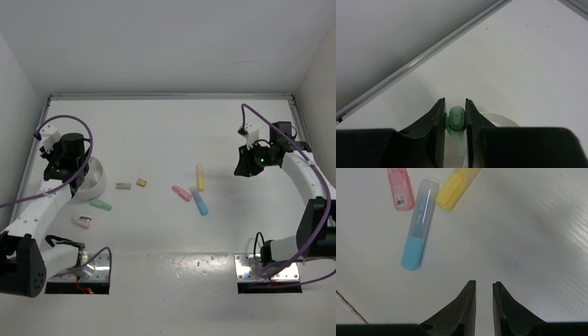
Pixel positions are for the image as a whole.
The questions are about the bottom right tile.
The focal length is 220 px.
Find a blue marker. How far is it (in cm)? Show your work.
Location: (418, 224)
Endpoints: (409, 269), (430, 181)
Apparent size = √((430 - 409)² + (269 - 181)²) = 90 px
Actual size ≈ 11.5 cm
Depth = focal length · actual size / apparent size = 220 · 11.5 / 90 = 28.1 cm
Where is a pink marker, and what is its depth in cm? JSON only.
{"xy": [398, 184], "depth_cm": 27.8}
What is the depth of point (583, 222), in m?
0.229
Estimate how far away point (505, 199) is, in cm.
25.0
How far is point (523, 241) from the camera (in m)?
0.252
